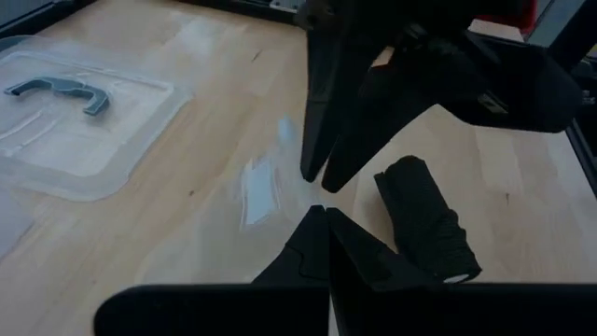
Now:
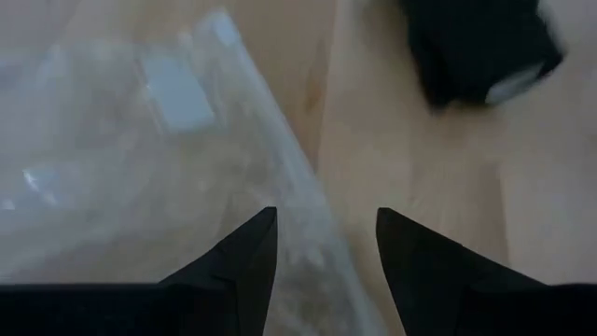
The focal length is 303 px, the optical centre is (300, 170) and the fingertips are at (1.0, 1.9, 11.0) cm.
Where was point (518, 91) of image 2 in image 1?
[458, 282]
